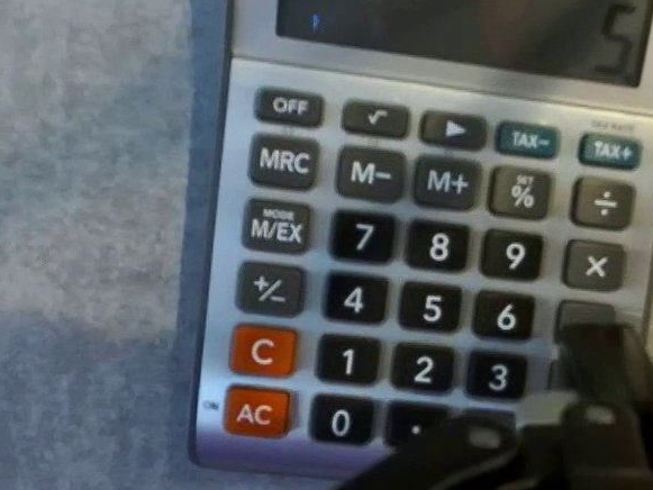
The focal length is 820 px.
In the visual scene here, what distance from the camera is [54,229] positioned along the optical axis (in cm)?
20.5

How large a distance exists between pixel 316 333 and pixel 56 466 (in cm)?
7.1

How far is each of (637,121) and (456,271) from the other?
53 millimetres

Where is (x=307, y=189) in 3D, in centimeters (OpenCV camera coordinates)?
(-0.4, -1.2, 18.6)

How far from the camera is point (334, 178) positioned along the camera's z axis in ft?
0.612

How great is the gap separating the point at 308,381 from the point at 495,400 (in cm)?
4.3

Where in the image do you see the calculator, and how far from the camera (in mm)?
[433, 218], 186 mm

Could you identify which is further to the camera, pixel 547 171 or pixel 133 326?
pixel 133 326

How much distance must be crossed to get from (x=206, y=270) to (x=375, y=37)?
0.064 metres

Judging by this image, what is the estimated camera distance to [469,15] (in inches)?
7.12

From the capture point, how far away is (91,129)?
20.4cm

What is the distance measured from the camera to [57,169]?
0.672ft

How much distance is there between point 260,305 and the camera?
0.188m

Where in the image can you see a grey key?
[586, 315]

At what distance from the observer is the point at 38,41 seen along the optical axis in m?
0.205

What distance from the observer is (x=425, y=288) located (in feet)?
0.610

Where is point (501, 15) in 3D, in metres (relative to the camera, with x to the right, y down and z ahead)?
(0.039, -0.050, 0.180)
